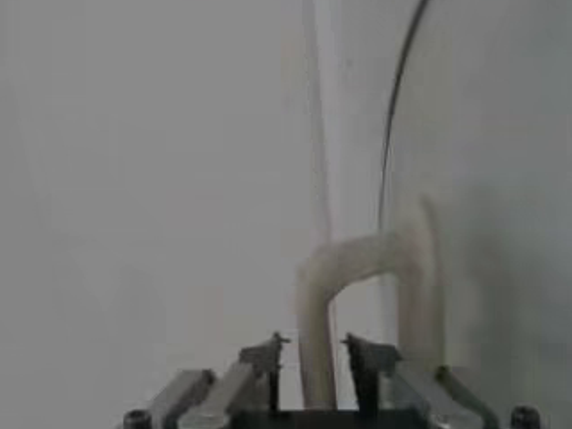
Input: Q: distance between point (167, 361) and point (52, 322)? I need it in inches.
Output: 4.2 inches.
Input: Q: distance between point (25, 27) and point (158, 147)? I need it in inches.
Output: 5.8 inches.
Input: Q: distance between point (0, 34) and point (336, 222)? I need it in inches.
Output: 12.7 inches.
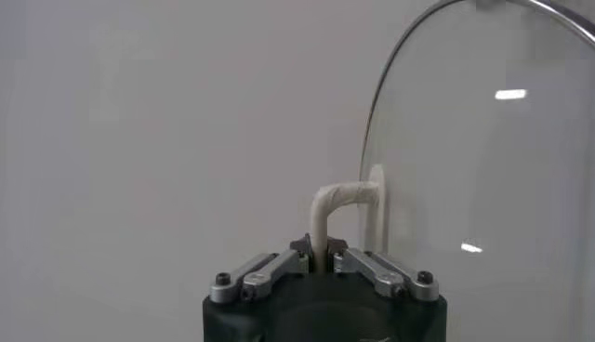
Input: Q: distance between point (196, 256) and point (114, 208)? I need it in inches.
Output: 6.0 inches.
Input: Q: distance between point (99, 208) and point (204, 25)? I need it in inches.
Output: 13.0 inches.
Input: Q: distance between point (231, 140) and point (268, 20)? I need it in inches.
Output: 7.3 inches.
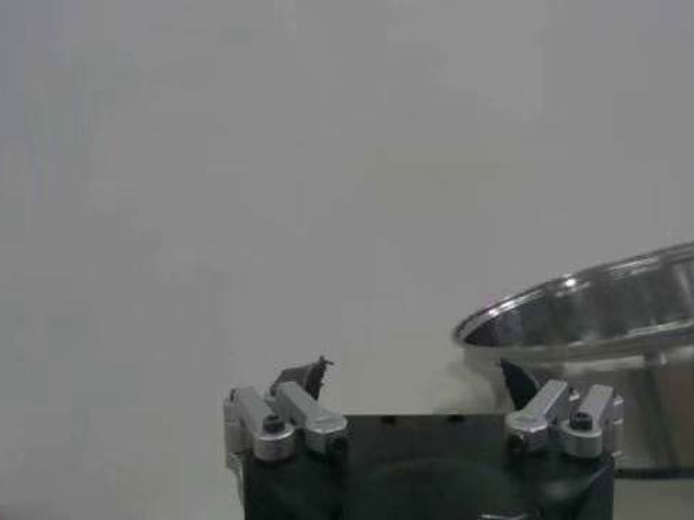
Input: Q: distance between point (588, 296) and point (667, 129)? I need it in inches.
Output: 14.2 inches.
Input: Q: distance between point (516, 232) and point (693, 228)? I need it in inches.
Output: 10.9 inches.
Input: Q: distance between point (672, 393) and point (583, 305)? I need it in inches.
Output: 10.3 inches.
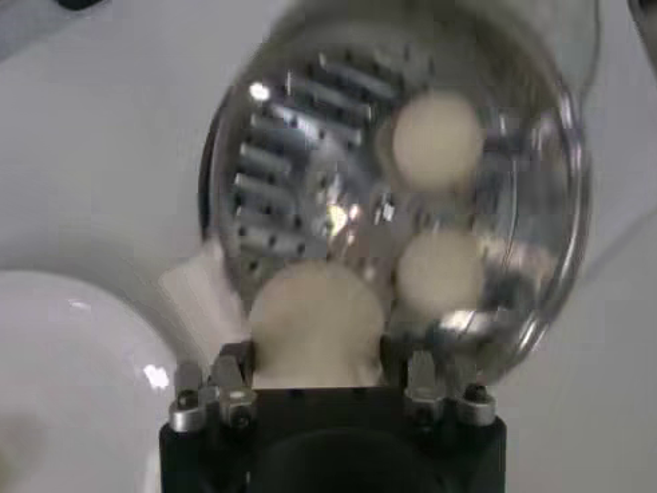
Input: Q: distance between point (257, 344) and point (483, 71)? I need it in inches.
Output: 11.8 inches.
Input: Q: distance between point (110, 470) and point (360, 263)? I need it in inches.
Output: 13.7 inches.
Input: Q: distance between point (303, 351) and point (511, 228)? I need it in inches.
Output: 10.5 inches.
